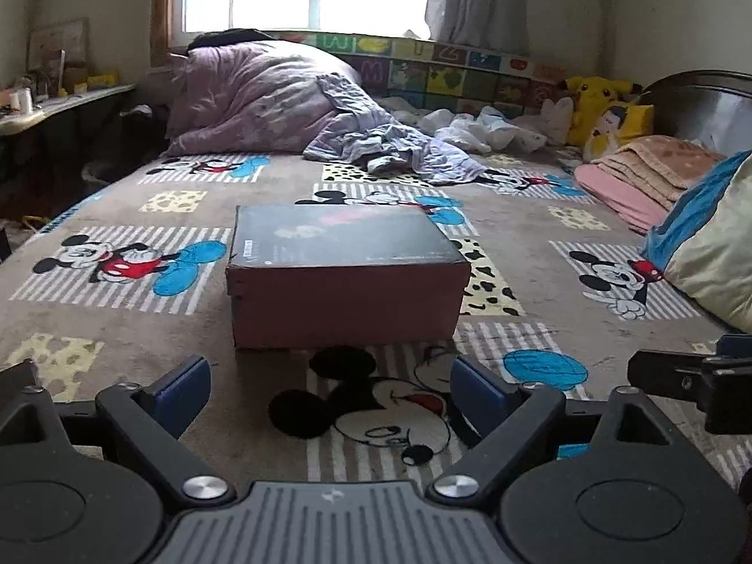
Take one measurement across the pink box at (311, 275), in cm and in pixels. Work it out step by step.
Actual size ≈ 28.2 cm
Edges: (226, 277), (469, 274)
Apparent size = sqrt((469 - 226)^2 + (277 - 274)^2) = 243 px
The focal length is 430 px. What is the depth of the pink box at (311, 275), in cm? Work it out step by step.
Distance from the camera = focal length * actual size / apparent size = 430 * 28.2 / 243 = 49.9 cm
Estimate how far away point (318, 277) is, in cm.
46.7
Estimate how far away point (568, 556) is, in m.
0.041
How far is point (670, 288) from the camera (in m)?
0.663
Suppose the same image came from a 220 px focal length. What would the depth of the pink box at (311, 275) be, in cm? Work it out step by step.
Distance from the camera = focal length * actual size / apparent size = 220 * 28.2 / 243 = 25.5 cm
